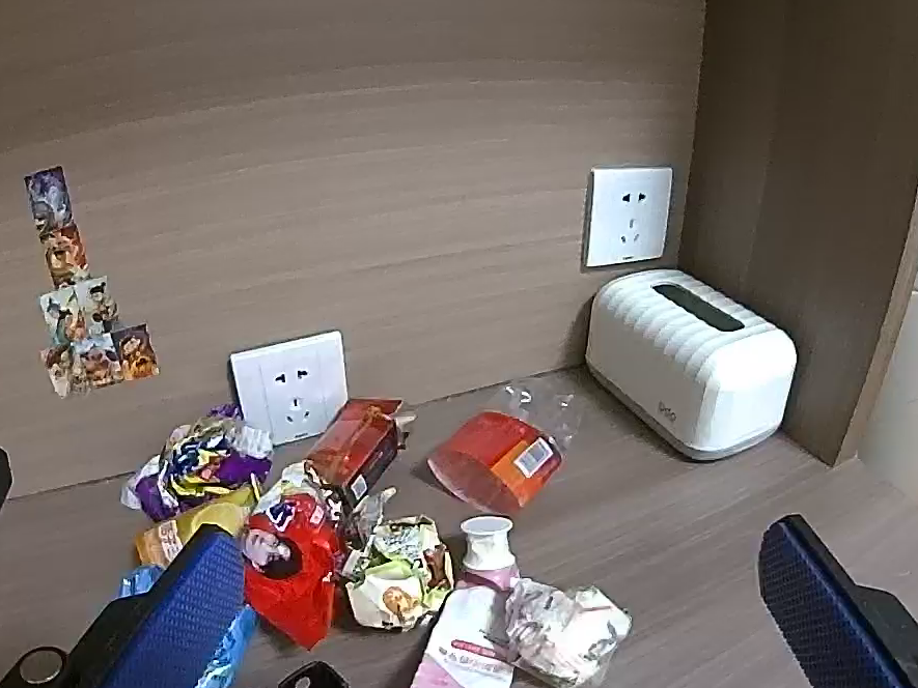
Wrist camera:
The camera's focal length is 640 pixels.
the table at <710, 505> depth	43.2 centimeters.
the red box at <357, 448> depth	42.2 centimeters.
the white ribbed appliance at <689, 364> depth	45.0 centimeters.
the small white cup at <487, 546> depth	35.5 centimeters.
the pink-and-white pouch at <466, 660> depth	31.0 centimeters.
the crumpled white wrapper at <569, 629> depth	29.9 centimeters.
